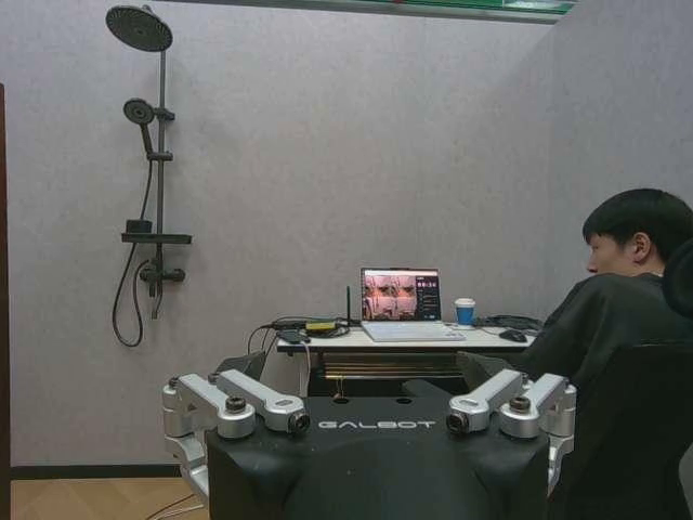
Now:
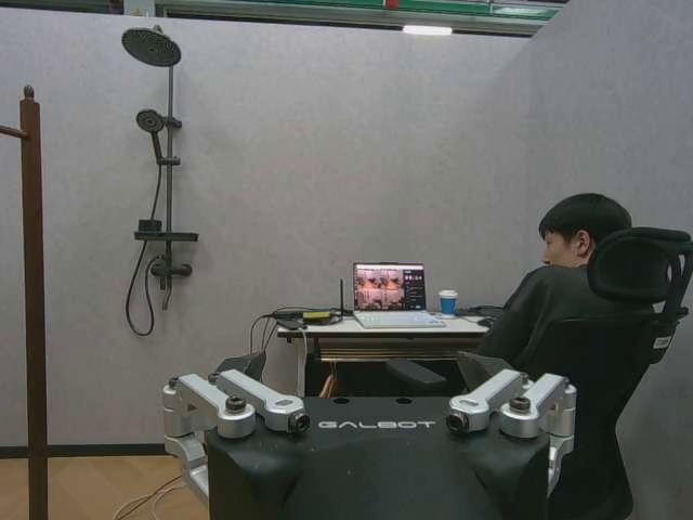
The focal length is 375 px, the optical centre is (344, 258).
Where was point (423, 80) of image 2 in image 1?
[437, 70]
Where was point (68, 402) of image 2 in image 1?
[48, 419]
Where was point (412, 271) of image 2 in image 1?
[425, 277]
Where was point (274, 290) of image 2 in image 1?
[274, 298]
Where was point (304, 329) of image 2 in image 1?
[307, 343]
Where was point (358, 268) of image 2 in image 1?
[367, 274]
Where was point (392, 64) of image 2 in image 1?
[403, 52]
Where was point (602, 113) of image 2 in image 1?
[643, 101]
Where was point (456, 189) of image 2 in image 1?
[472, 188]
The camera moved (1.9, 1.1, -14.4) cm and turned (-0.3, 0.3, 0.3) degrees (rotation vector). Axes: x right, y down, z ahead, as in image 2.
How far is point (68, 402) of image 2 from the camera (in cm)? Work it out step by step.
In image 1: (48, 419)
Lens distortion: small
Without the rotation = (48, 419) rotated by (0.3, -0.3, -0.3) degrees = (46, 419)
Disparity in x = 46 - 68 = -22 px
Pixels from centre = 46 - 344 = -298 px
Depth = (focal length * move right - pixels from centre * move ahead) / disparity = (375 * 1.9 - (-298) * (-14.4)) / (-22) = (712.5 - 4291.2) / (-22) = -3578.7 / (-22) = 162.7 cm
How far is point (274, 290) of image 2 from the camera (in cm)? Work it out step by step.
In image 1: (274, 298)
Lens distortion: small
Without the rotation = (274, 298) rotated by (0.3, -0.3, -0.3) degrees = (272, 296)
Disparity in y = 296 - 290 = 6 px, too small to triangulate
Depth ~ 172.0 cm
